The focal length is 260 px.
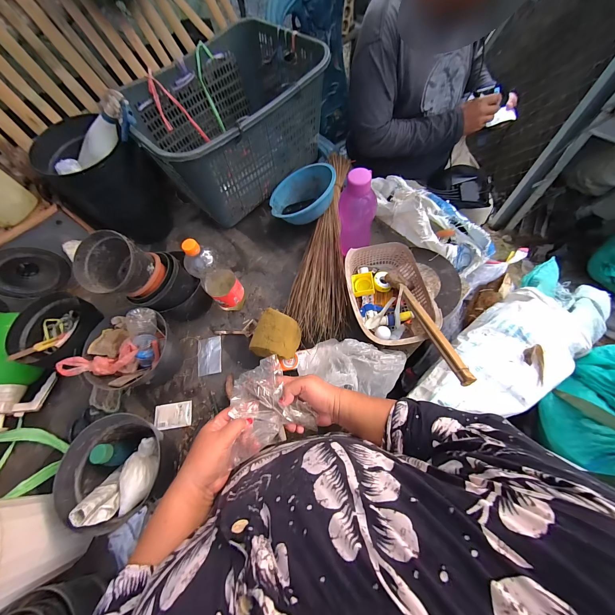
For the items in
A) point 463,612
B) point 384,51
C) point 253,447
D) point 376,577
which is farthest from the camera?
point 384,51

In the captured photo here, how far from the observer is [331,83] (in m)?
1.052

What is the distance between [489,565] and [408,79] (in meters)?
1.002

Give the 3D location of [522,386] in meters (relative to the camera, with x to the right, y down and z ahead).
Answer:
(0.514, 0.188, 0.630)

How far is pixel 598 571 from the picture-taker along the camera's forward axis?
12.8 cm

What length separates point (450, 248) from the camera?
735mm

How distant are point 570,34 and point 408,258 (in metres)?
1.201

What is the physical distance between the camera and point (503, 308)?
735 millimetres

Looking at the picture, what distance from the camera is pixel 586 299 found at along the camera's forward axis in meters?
0.731

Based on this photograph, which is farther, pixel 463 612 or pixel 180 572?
pixel 180 572

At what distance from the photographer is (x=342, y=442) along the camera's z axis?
0.298 meters

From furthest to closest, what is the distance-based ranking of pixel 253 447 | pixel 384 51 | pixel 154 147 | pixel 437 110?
1. pixel 437 110
2. pixel 384 51
3. pixel 154 147
4. pixel 253 447

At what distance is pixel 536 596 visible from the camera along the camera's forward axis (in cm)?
13.0

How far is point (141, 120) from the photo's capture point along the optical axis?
2.637ft

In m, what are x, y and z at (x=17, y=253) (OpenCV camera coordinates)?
(-0.776, -0.143, 0.706)

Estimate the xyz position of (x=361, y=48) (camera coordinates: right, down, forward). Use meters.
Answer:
(0.147, -0.710, 0.724)

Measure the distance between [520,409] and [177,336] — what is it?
891 mm

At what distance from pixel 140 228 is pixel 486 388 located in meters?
1.077

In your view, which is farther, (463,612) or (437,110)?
(437,110)

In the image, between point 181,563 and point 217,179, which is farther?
point 217,179

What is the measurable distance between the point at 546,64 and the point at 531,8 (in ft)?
0.961

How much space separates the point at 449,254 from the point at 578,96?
946 millimetres

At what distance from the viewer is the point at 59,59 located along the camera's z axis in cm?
70.7
